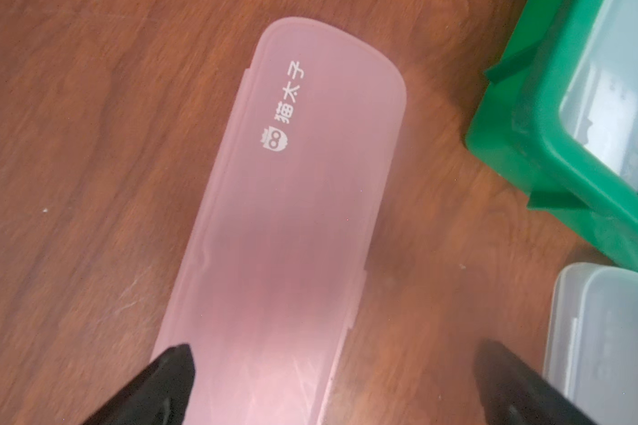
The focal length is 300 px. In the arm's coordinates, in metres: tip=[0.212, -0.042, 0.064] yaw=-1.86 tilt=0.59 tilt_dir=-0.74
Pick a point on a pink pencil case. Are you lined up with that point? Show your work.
Pink pencil case: at (263, 306)
Where the gripper would land: (311, 309)
Gap right in the picture ≈ -0.021 m
Gap up in the picture ≈ 0.003 m
Picture right, in the arm's axes = (cos(yaw), sin(yaw)) = (cos(-1.86), sin(-1.86)) = (-0.285, -0.958)
Picture up, in the arm's axes = (-sin(yaw), cos(yaw)) = (0.958, -0.285)
Move = gap right × picture right + gap up × picture up = -0.021 × (-0.285, -0.958) + 0.003 × (0.958, -0.285) = (0.009, 0.019) m
New position = tip + move = (0.212, -0.042) + (0.009, 0.019) = (0.221, -0.023) m
Length of the move = √(0.009² + 0.019²) = 0.021 m
Lined up (within 0.02 m)? 0.021 ≥ 0.02, so no
